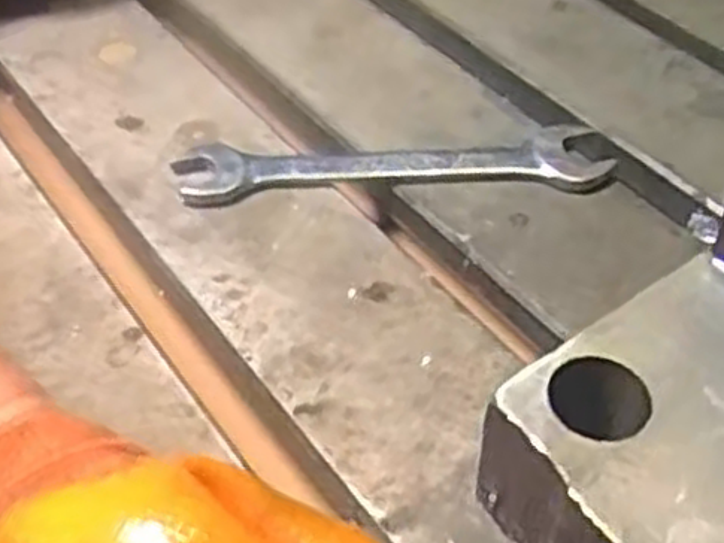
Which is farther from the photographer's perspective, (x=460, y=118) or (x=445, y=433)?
(x=460, y=118)

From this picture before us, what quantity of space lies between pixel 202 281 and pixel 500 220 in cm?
12.1

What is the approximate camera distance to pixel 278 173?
42.0cm

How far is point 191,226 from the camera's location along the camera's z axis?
1.324 ft

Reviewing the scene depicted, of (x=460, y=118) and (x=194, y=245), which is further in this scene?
(x=460, y=118)

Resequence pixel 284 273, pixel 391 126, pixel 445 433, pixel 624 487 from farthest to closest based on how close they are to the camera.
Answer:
pixel 391 126 → pixel 284 273 → pixel 445 433 → pixel 624 487

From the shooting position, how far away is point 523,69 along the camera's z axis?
47.8cm

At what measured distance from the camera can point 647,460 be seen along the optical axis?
0.184 metres

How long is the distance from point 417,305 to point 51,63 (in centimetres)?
22.7

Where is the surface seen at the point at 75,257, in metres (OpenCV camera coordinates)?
(-0.111, -0.006, 0.394)

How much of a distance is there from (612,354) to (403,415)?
0.148 meters

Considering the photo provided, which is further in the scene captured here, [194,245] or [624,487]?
[194,245]

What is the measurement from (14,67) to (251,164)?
0.473ft

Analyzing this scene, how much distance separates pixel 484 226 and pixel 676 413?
218 mm

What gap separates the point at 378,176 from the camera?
0.424 meters

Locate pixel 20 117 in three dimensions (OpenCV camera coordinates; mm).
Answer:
(-170, -78, 502)

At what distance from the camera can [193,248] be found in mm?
397

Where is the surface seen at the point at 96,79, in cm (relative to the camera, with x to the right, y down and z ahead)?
(-12.6, -9.1, 47.3)

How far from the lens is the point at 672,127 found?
1.473 feet

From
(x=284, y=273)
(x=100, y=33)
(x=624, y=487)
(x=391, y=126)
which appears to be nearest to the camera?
(x=624, y=487)

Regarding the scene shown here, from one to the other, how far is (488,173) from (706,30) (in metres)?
0.173

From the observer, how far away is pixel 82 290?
0.380 meters

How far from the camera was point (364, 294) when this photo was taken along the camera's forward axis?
38.0 centimetres
